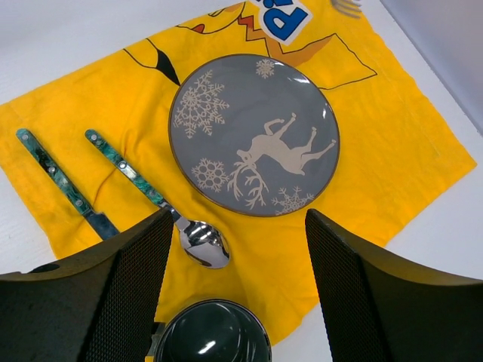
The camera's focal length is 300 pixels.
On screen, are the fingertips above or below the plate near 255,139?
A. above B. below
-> B
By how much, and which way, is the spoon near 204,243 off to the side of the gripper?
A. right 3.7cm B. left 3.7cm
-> B
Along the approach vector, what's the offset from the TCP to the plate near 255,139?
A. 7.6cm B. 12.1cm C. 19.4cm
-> C
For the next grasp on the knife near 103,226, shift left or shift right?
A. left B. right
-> A
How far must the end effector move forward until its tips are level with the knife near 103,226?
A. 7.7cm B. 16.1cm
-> A
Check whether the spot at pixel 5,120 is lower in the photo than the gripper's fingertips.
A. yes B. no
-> B
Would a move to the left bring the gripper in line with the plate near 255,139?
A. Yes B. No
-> B
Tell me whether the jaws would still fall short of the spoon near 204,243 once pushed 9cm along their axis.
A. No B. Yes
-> A
